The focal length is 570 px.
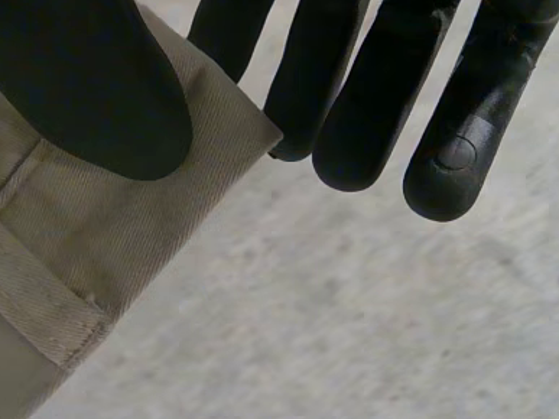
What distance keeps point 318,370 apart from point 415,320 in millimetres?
123

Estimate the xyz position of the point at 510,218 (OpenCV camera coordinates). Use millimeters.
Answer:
(259, 11, 643)

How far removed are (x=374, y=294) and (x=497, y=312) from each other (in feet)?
0.44

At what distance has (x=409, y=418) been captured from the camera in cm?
62.4

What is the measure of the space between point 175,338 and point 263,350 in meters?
0.11

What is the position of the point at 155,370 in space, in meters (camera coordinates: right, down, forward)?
(-0.148, 0.192, 0.676)

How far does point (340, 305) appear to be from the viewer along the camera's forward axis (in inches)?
25.81

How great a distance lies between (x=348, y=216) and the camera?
670mm

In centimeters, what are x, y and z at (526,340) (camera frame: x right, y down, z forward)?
(26.6, 14.1, 61.9)

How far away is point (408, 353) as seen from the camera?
63.6cm

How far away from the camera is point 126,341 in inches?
27.04

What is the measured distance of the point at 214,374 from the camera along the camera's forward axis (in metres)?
0.67

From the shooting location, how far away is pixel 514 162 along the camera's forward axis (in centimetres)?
65.3

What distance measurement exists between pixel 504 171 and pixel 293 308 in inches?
11.33

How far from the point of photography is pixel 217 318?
2.213 ft

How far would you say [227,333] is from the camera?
0.67 metres

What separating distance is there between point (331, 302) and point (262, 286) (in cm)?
8.3

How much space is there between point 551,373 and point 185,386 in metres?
0.41
